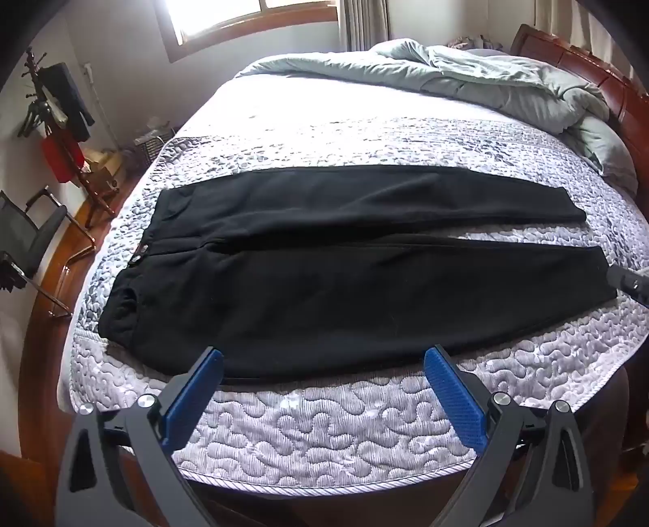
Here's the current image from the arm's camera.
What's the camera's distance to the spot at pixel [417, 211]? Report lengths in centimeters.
About 33.6 cm
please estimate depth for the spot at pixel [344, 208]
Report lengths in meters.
About 0.352 m
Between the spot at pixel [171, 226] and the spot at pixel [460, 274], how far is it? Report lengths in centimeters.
About 44.7 cm
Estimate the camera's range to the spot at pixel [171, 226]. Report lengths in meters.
About 0.362 m
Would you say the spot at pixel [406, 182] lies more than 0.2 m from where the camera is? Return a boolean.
True
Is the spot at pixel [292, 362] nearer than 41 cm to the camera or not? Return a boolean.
True
